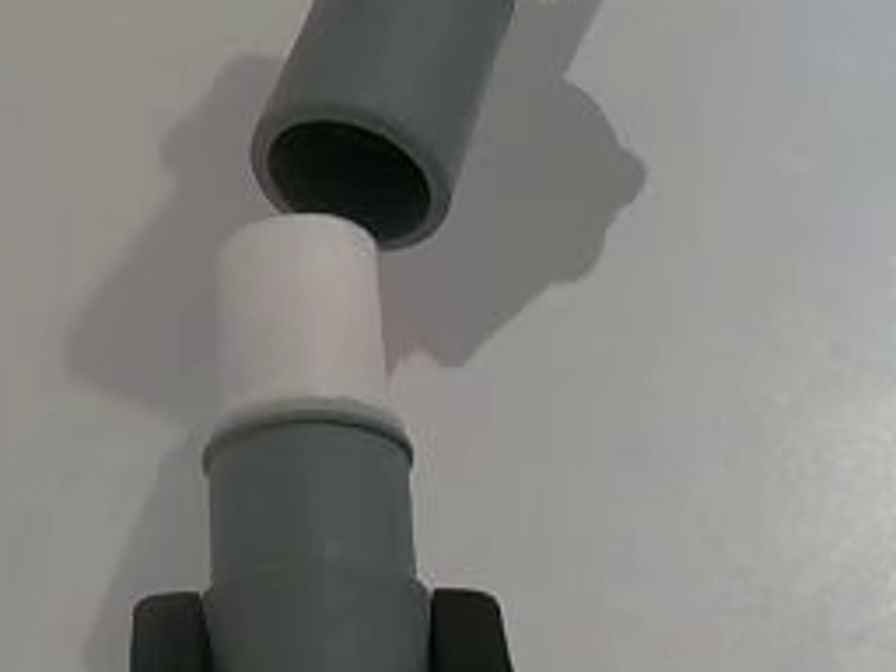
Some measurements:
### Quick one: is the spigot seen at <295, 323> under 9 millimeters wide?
no

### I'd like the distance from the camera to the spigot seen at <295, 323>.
approx. 16.0 centimeters

